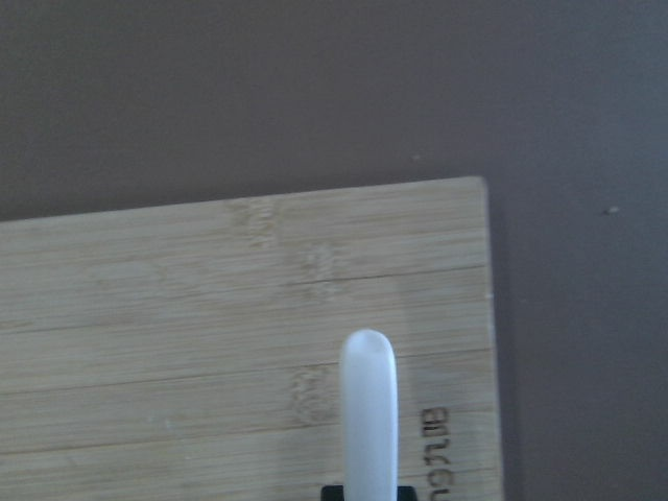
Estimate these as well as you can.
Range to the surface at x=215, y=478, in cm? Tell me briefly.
Roughly 18.0 cm from the viewpoint.
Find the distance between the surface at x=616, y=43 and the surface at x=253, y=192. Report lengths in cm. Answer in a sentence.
I get 16.1 cm.
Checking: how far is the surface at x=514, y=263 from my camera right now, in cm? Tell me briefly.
19.6 cm, roughly.
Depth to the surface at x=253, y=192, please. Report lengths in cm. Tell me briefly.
Approximately 19.8 cm.
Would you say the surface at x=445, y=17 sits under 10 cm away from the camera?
No
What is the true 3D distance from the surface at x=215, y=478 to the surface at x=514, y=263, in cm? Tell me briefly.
About 14.2 cm.
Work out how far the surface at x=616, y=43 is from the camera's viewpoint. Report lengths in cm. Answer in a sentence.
It's roughly 19.8 cm from the lens.
